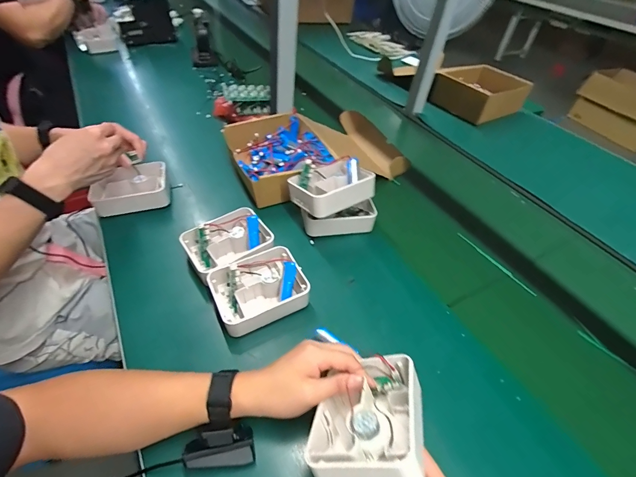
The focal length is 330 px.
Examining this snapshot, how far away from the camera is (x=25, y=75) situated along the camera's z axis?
42.15 inches

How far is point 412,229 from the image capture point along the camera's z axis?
67.5cm

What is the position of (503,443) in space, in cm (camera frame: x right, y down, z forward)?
(22.4, 24.8, 40.4)

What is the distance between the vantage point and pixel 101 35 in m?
1.086

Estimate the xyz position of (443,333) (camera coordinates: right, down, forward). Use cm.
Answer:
(18.1, 13.8, 48.3)

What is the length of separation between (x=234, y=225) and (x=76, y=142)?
252 mm

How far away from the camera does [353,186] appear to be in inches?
21.41

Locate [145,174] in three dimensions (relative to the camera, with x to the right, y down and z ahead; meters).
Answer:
(-0.327, -0.121, 0.633)

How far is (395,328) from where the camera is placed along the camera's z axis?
492 mm

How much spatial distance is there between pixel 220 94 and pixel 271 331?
65.7 centimetres

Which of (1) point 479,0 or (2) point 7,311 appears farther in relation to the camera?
(1) point 479,0

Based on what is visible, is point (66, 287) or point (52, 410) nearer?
point (52, 410)

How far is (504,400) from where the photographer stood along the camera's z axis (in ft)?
1.414

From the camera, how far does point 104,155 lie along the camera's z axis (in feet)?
1.652

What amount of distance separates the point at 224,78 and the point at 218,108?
0.305m

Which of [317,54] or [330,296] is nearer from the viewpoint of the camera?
[330,296]

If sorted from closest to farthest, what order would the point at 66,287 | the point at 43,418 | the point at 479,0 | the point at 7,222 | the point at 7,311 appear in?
1. the point at 43,418
2. the point at 7,222
3. the point at 7,311
4. the point at 66,287
5. the point at 479,0

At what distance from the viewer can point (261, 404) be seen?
352 millimetres

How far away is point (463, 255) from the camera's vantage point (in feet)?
2.090

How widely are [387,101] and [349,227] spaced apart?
0.656 meters

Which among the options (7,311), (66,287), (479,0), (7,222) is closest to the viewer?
(7,222)

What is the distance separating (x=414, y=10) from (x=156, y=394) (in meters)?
1.566

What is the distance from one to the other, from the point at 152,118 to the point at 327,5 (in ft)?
3.400
